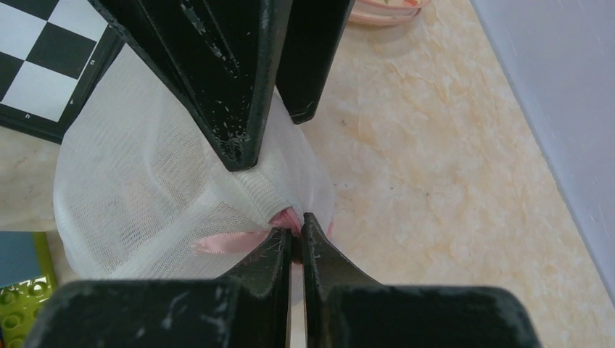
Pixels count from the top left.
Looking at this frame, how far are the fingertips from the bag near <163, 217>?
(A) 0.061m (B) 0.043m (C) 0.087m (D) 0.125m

A

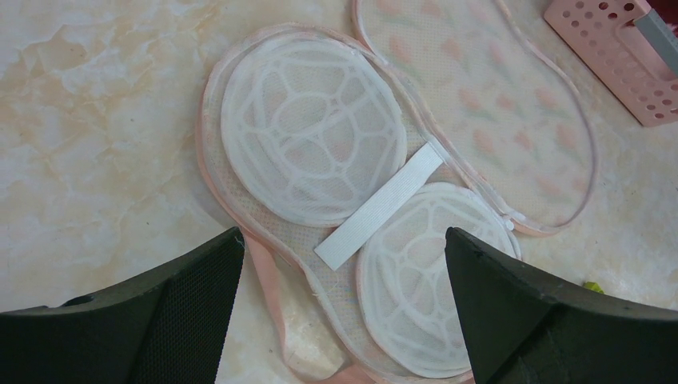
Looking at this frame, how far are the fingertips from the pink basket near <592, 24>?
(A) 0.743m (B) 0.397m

B

